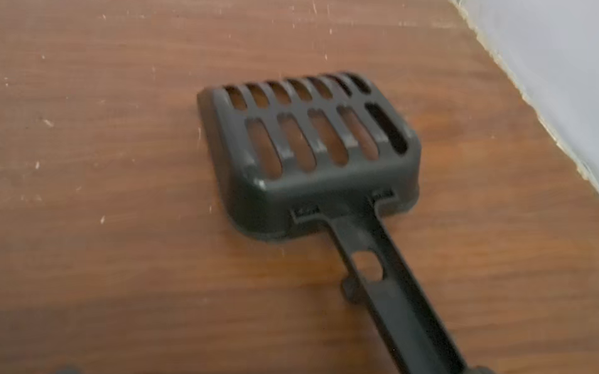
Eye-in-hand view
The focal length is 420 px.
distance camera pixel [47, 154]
Approximately 19.7 cm
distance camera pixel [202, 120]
Approximately 22.8 cm
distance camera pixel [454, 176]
Approximately 24.0 cm
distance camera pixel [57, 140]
Approximately 20.3 cm
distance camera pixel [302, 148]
Approximately 19.8 cm
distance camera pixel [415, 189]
Approximately 21.0 cm
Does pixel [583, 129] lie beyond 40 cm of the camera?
No
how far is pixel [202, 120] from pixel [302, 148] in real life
Approximately 6.5 cm
